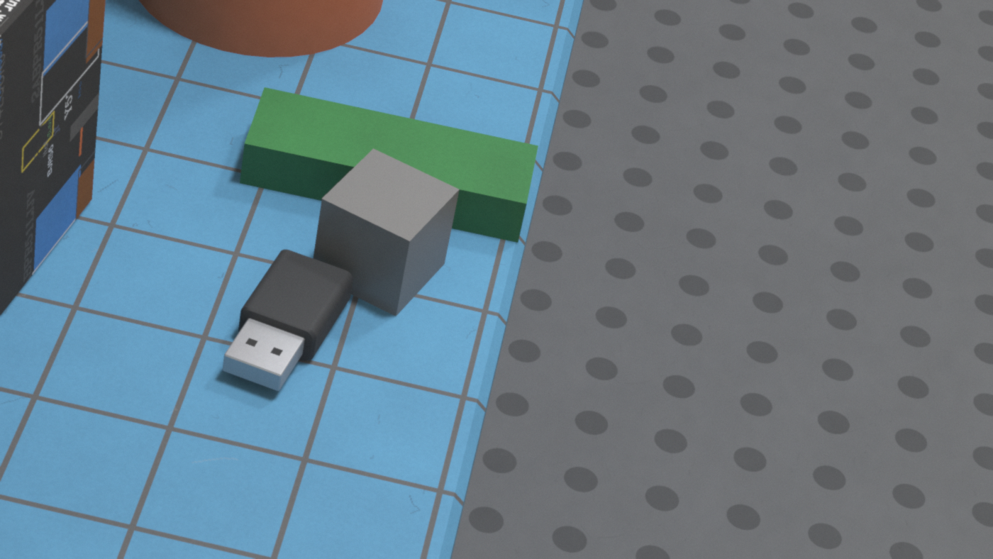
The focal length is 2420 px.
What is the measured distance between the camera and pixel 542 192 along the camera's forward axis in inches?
73.31

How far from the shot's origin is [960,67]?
208.1 centimetres

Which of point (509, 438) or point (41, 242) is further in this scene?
point (509, 438)

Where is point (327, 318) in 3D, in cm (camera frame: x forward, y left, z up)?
(47.5, 3.3, -0.8)

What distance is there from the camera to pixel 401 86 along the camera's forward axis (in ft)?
1.796

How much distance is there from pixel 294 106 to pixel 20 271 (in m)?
0.076

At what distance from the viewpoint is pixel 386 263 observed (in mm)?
483

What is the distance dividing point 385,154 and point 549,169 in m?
1.376

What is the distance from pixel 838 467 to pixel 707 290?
0.620 feet

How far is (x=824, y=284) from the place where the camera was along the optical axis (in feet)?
6.018

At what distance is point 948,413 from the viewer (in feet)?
5.739

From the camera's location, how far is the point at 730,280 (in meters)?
1.820

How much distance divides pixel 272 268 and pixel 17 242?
0.051 metres

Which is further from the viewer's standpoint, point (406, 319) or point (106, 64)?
point (106, 64)

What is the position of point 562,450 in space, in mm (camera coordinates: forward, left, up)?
(1657, -45, -117)

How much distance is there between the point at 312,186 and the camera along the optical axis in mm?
511

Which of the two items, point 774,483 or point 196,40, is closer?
point 196,40
